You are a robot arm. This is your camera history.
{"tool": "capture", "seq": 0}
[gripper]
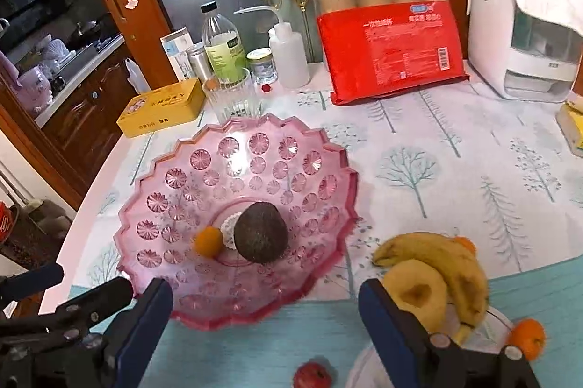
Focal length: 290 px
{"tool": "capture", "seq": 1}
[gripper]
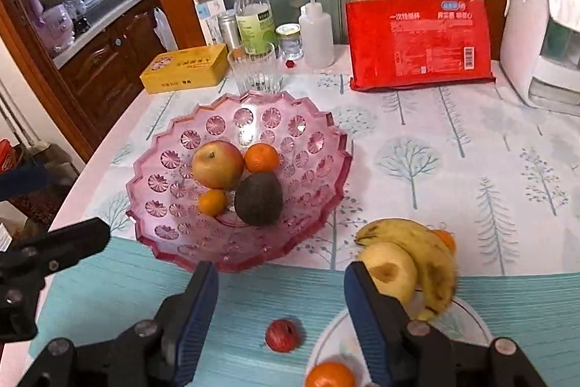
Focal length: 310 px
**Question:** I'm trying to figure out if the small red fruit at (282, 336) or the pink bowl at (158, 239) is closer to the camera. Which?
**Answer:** The small red fruit

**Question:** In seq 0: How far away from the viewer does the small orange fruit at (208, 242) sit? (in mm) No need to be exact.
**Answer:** 320 millimetres

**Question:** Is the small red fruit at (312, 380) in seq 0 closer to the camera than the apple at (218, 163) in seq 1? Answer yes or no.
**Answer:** Yes

